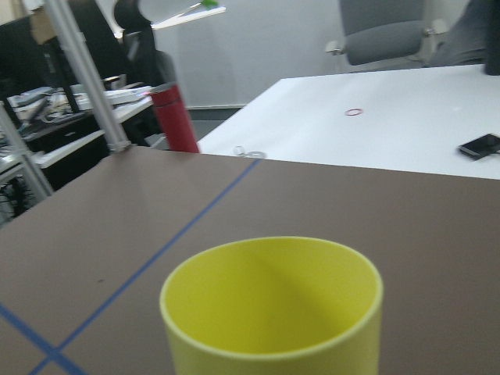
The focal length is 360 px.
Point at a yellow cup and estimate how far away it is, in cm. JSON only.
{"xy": [271, 305], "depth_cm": 15.4}
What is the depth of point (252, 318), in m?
0.152
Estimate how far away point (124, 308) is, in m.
0.421
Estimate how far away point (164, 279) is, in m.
0.444
